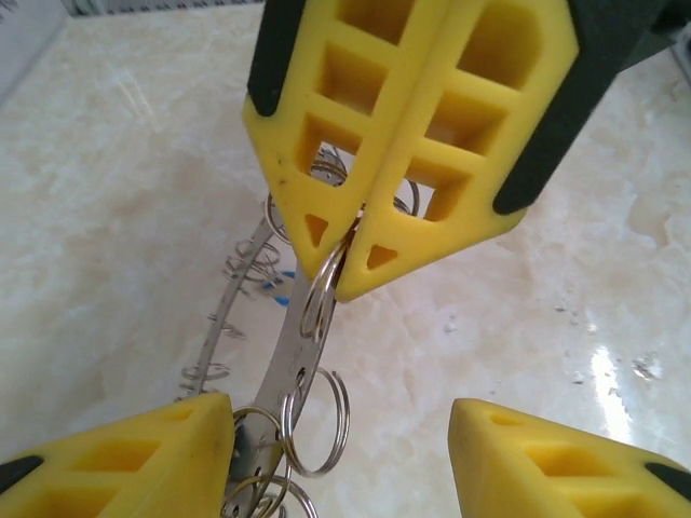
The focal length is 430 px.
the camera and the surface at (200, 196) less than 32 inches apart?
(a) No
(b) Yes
b
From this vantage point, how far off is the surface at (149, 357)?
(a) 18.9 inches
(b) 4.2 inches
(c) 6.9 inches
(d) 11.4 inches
d
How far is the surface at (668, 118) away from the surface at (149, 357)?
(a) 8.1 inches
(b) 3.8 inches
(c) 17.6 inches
c
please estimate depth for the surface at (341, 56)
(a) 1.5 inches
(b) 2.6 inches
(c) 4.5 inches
b
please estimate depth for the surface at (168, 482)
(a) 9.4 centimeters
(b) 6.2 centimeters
b
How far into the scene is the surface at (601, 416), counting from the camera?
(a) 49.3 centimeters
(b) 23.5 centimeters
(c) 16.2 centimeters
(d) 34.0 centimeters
b
